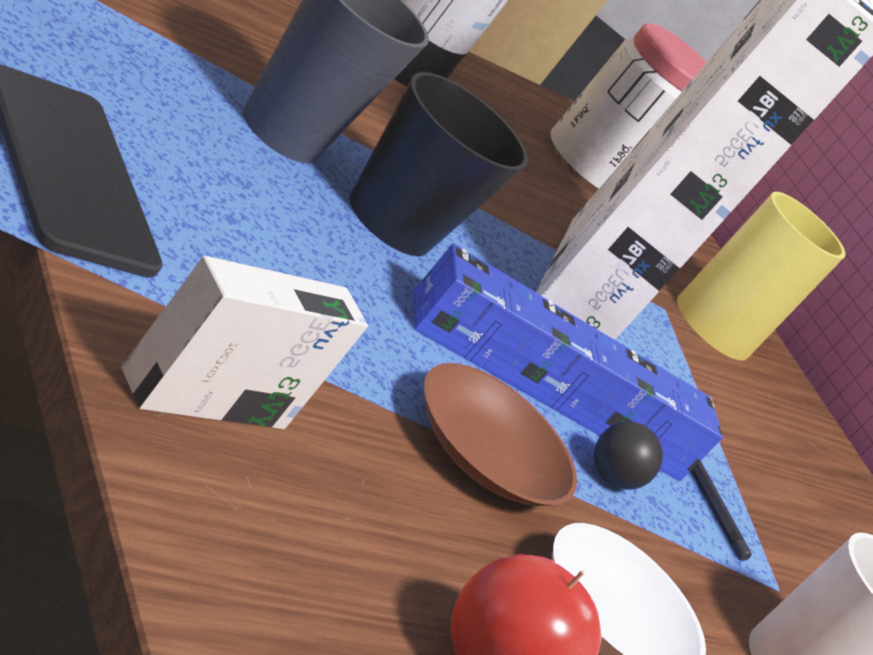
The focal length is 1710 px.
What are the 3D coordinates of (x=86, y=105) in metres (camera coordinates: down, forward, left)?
(-0.121, 0.929, 0.190)

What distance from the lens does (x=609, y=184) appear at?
3.979 ft

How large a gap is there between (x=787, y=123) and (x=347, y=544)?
0.397m

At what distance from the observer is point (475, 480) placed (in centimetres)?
89.5

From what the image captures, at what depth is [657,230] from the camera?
3.454 ft

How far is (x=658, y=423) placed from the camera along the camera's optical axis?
1.033 m

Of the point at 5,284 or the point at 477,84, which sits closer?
the point at 477,84

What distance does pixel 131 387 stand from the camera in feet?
2.543

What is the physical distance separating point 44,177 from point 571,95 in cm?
301.6

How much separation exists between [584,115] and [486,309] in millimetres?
400

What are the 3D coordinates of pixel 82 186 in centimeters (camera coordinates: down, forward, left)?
(-7.1, 86.3, 17.8)

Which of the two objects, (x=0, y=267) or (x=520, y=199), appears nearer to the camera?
(x=520, y=199)

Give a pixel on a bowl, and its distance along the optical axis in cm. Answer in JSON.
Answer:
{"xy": [498, 436], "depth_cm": 95.0}

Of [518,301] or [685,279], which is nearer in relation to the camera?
[518,301]

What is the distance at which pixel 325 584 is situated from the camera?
75.9 centimetres

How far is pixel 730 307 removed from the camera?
1251 mm

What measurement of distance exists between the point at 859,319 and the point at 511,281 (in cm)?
43.5

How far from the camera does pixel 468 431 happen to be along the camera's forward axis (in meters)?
0.932
